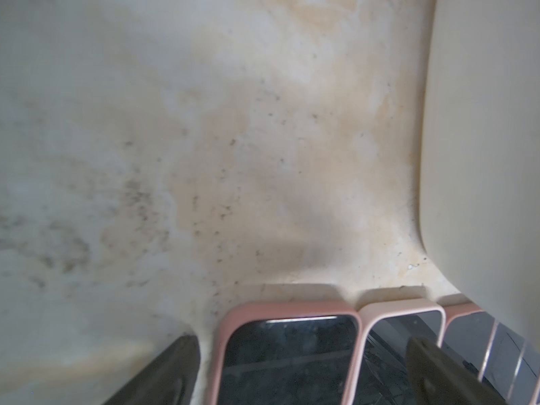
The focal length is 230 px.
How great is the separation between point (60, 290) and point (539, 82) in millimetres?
162

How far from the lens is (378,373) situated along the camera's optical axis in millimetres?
123

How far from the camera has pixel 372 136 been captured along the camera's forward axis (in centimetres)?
10.9

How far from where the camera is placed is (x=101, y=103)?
77 mm

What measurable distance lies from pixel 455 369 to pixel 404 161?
90mm

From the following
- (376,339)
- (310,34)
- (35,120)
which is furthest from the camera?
(376,339)

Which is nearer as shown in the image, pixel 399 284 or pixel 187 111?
pixel 187 111

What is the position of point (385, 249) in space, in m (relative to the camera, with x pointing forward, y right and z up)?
(0.122, 0.066, -0.026)

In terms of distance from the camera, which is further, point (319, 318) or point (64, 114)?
point (319, 318)

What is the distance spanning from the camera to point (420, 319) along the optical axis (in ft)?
0.425

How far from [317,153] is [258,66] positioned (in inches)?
1.54

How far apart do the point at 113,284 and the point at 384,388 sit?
15.3 cm

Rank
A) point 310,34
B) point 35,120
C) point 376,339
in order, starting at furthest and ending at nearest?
point 376,339, point 310,34, point 35,120

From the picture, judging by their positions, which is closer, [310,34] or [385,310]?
[310,34]

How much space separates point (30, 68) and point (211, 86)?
46 millimetres

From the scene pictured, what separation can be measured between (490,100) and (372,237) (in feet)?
0.237

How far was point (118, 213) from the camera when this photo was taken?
0.081 metres

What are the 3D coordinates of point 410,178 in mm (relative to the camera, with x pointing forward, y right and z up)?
(120, 79, 13)

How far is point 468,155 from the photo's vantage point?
89 millimetres

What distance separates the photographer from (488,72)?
79mm

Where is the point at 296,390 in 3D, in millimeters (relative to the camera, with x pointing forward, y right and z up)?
(106, 13, -87)

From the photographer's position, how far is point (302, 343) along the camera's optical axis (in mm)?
104

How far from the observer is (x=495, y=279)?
0.081m
